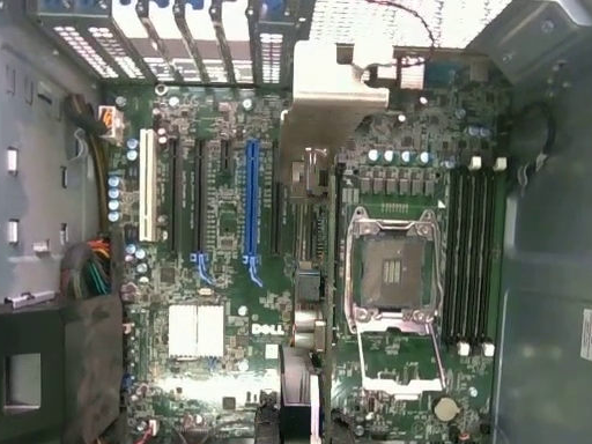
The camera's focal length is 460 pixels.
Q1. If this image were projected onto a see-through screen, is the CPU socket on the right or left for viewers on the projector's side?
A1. right

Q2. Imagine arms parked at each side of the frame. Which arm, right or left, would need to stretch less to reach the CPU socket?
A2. right

